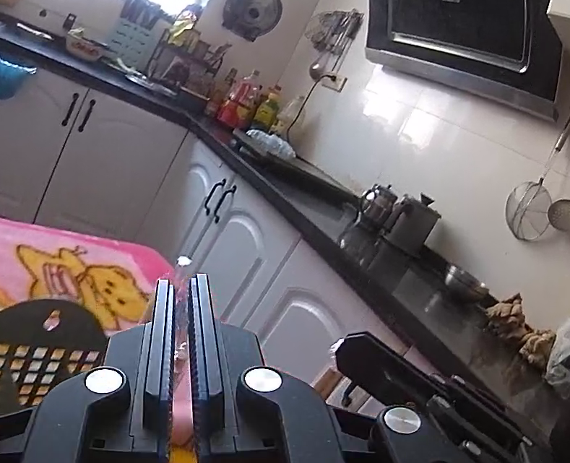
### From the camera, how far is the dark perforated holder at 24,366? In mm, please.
The depth is 284 millimeters.

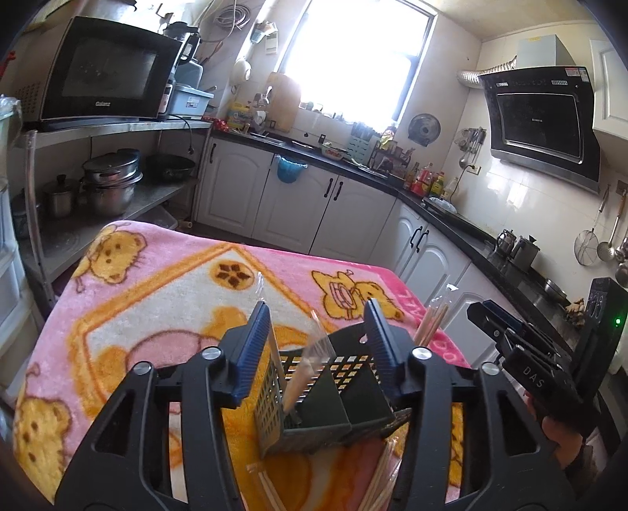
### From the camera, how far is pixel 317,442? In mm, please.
The depth is 182 millimeters.

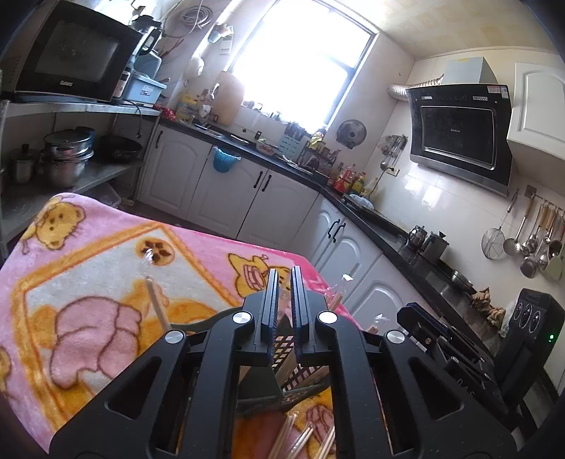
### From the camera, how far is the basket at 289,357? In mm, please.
The depth is 235 millimeters.

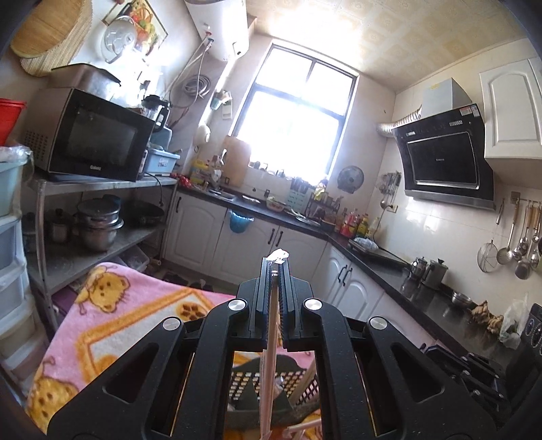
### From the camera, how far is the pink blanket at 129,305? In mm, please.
The depth is 409 millimeters.

